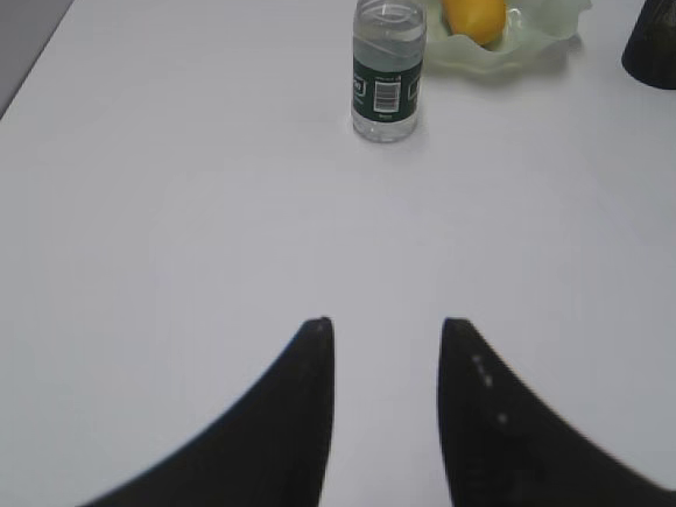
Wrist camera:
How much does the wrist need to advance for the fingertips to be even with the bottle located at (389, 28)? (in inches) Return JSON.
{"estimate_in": 13.9}

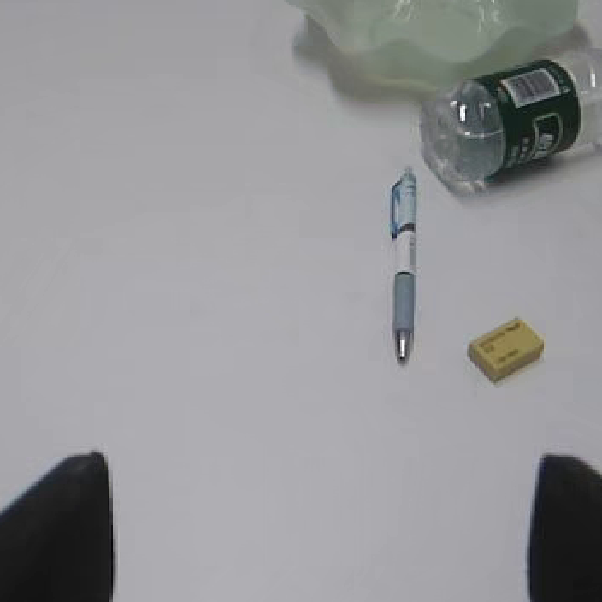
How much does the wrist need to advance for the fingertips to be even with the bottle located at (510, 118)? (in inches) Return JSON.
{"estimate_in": 15.3}

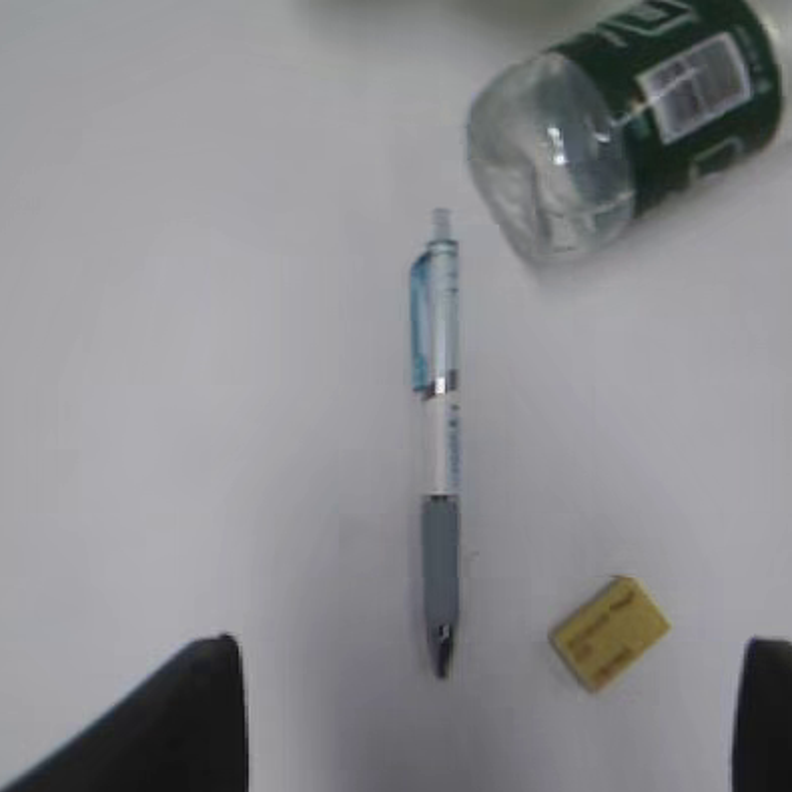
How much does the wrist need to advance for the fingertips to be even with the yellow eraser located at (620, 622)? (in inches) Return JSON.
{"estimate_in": 6.4}

